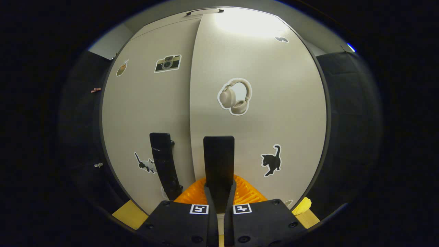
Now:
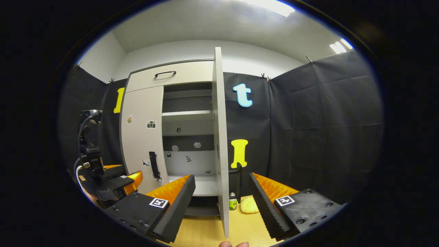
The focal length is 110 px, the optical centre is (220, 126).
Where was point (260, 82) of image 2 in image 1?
hidden
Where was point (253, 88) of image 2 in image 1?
hidden
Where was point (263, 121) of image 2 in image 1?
hidden
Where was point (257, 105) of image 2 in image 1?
hidden
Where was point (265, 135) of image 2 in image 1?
hidden
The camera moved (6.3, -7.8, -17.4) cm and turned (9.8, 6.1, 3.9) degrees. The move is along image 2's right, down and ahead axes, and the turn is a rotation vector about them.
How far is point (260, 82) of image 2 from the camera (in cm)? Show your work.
Same point in image 1: hidden, so can't triangulate
Estimated depth ~ 114.6 cm
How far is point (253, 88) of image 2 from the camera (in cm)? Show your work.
Same point in image 1: hidden, so can't triangulate
Estimated depth ~ 109.6 cm
